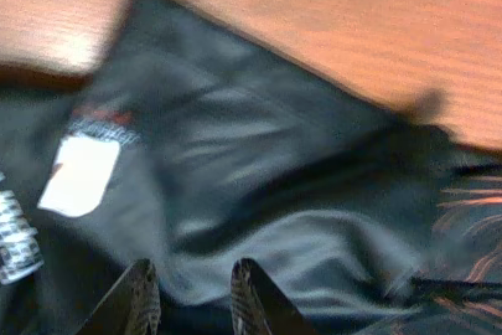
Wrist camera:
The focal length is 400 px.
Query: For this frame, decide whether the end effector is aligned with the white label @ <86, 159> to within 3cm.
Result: No
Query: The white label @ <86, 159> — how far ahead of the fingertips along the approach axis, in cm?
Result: About 8.5cm.
